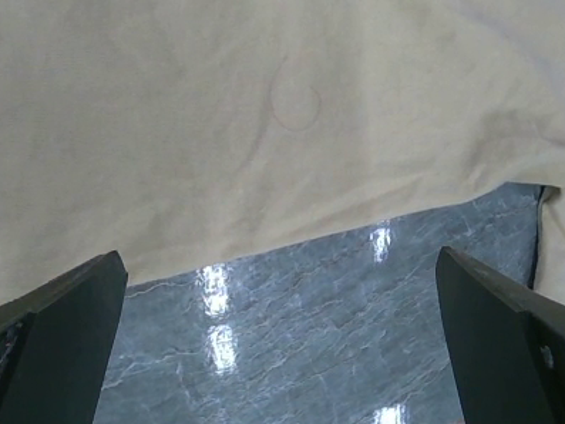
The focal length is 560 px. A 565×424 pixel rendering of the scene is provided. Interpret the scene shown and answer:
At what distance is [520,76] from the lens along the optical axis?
0.28 meters

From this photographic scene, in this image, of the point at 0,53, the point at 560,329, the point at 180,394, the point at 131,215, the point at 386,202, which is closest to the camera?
the point at 560,329

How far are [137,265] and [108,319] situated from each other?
8.4 centimetres

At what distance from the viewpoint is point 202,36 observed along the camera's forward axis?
0.694 ft

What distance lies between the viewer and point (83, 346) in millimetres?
121

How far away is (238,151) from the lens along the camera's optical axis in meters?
0.23

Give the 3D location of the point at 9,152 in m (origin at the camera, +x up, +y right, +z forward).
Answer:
(0.021, -0.095, 0.193)

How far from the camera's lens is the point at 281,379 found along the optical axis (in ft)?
0.86

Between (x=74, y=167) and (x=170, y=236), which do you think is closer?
(x=74, y=167)

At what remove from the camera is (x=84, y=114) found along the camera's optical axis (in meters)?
0.20

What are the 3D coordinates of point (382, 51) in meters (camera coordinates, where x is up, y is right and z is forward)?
(0.071, 0.044, 0.245)

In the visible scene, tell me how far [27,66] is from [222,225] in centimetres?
9.4

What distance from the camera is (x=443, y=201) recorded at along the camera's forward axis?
27.6 centimetres

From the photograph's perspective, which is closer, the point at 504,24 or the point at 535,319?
the point at 535,319

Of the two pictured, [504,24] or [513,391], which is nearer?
[513,391]

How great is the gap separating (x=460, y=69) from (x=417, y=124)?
0.115ft

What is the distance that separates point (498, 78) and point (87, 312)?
9.12 inches

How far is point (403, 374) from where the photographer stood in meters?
0.29

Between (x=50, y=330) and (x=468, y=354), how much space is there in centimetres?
8.8

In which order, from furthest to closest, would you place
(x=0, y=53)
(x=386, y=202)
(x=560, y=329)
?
(x=386, y=202)
(x=0, y=53)
(x=560, y=329)

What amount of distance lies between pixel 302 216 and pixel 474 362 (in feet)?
0.44

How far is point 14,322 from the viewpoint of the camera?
0.314ft

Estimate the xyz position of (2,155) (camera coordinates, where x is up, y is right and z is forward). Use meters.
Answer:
(0.020, -0.097, 0.192)
